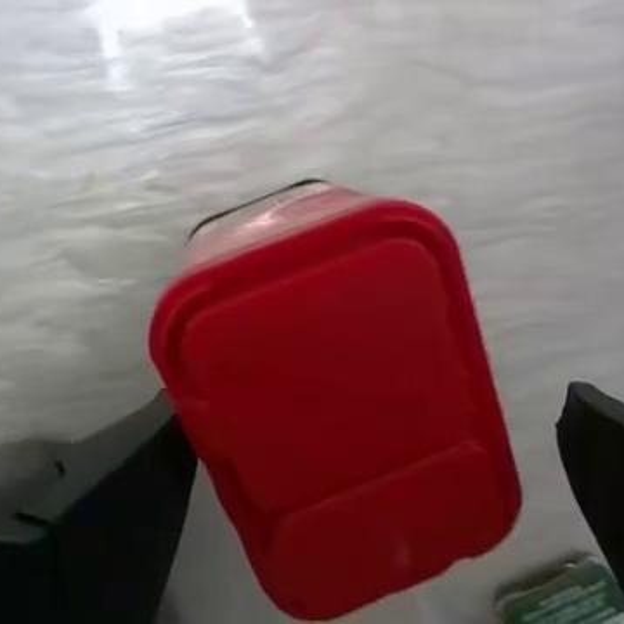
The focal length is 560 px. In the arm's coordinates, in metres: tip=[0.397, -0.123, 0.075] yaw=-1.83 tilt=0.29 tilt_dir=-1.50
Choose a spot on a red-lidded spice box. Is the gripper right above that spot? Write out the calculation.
Red-lidded spice box: pixel (338, 408)
Spot straight below the gripper: (377, 415)
Gap right in the picture ~ -0.014 m
Gap up in the picture ~ 0.012 m
Picture right, in the arm's axes = (cos(yaw), sin(yaw)) = (cos(-1.83), sin(-1.83)) = (-0.256, -0.967)
Picture up, in the arm's axes = (-sin(yaw), cos(yaw)) = (0.967, -0.256)
Move = gap right * picture right + gap up * picture up = -0.014 * (-0.256, -0.967) + 0.012 * (0.967, -0.256) = (0.015, 0.010) m
Target = tip + move = (0.397, -0.123) + (0.015, 0.010) = (0.412, -0.113) m
Length of the move = sqrt(0.015**2 + 0.010**2) = 0.018 m
Lined up (within 0.02 m)? 0.018 < 0.02, so yes
